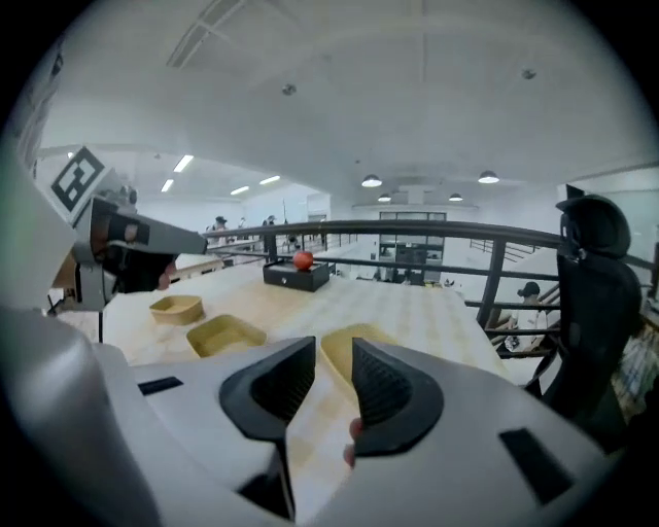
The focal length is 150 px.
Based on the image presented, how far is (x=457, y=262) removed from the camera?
530.3 cm

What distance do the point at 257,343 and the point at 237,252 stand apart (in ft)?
4.488

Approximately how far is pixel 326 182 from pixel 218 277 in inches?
186.06

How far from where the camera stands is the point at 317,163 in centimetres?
382.1

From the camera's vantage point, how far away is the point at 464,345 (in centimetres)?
24.6

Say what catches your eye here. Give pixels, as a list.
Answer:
- office chair (596,292)

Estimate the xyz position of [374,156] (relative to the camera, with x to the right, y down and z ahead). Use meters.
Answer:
(1.268, -3.165, 4.085)

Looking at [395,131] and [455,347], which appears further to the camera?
[395,131]

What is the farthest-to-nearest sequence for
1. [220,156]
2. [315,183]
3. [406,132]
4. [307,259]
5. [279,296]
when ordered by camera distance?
[315,183] → [406,132] → [220,156] → [307,259] → [279,296]

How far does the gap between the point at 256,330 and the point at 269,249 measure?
942 mm

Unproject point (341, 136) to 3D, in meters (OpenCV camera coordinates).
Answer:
(0.233, -3.205, 3.332)

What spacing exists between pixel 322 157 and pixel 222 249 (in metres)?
3.515

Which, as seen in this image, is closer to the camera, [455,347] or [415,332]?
[455,347]

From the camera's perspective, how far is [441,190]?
5227mm

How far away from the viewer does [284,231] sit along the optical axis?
1.032m

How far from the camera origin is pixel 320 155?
375.3cm

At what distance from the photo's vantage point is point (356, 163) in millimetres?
4478

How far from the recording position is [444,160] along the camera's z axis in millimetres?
3583
